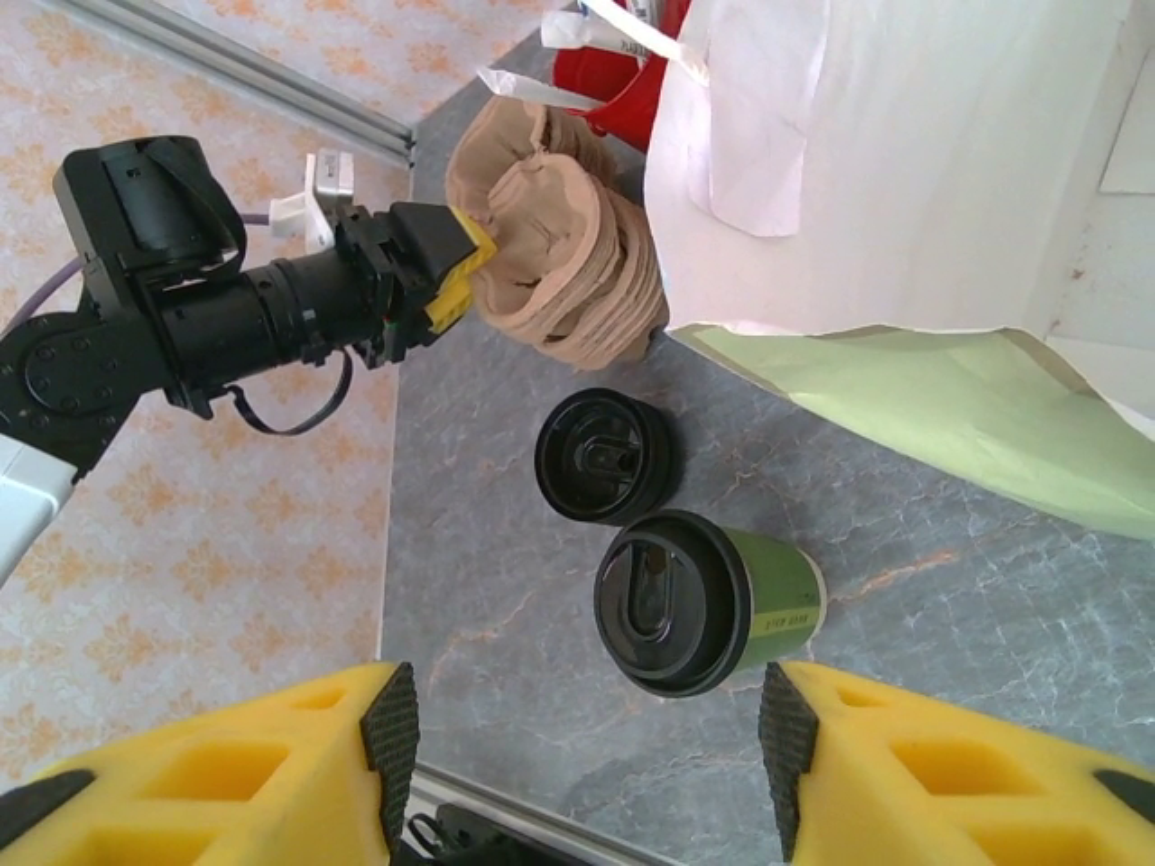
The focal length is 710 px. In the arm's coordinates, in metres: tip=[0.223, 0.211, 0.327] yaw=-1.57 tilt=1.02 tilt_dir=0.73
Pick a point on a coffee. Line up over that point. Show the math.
Coffee: pixel (708, 605)
Spot straight below the gripper: (1122, 624)
Offset right in the image ≈ -0.126 m
Offset up in the image ≈ 0.008 m
Image right, in the arm's axes = (cos(yaw), sin(yaw)) = (cos(-1.57), sin(-1.57)) = (0.001, -1.000)
Image up, in the arm's axes = (-sin(yaw), cos(yaw)) = (1.000, 0.001)
Move = offset right × image right + offset up × image up = -0.126 × (0.001, -1.000) + 0.008 × (1.000, 0.001) = (0.008, 0.126) m
Goal = tip + move = (0.223, 0.211) + (0.008, 0.126) = (0.231, 0.337) m
Length of the move = √(0.008² + 0.126²) = 0.126 m
Lined up before the move (within 0.02 m)? 0.126 ≥ 0.02, so no
